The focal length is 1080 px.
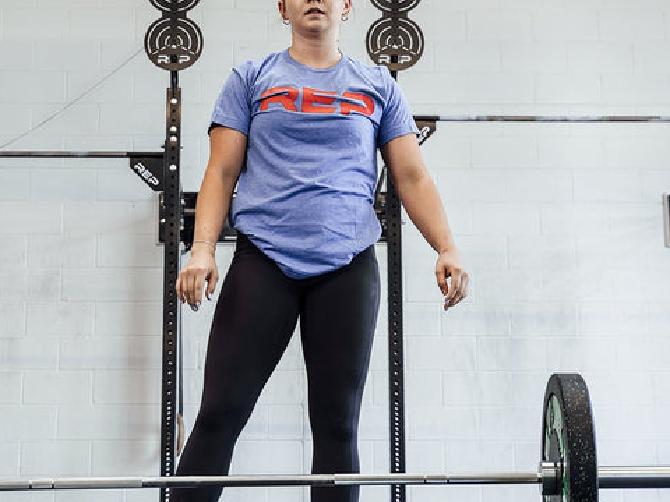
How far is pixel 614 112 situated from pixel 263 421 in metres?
1.78

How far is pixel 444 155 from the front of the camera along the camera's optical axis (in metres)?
4.10

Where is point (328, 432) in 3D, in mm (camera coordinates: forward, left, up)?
(2071, 12, -350)

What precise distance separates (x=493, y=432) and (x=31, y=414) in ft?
5.49

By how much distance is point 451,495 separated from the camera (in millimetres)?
3894

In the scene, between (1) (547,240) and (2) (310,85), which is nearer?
(2) (310,85)

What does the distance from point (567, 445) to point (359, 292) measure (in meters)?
0.52

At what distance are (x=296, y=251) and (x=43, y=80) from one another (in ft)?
7.75

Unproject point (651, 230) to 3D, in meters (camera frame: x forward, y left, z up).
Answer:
(4.07, -1.19, 0.08)

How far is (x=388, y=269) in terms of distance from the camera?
3399 millimetres

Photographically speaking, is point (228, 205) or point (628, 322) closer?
point (228, 205)

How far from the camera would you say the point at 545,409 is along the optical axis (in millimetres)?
2053

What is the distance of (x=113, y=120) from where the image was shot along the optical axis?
13.4 ft

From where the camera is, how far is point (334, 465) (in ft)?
6.76

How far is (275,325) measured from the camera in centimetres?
209

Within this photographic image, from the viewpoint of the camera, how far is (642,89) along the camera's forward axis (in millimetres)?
4186

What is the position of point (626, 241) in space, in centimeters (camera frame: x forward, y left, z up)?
(407, -109, 3)

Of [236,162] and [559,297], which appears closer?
[236,162]

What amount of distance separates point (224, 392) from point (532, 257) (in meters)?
2.23

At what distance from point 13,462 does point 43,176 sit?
105 centimetres

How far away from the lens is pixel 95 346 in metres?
3.92
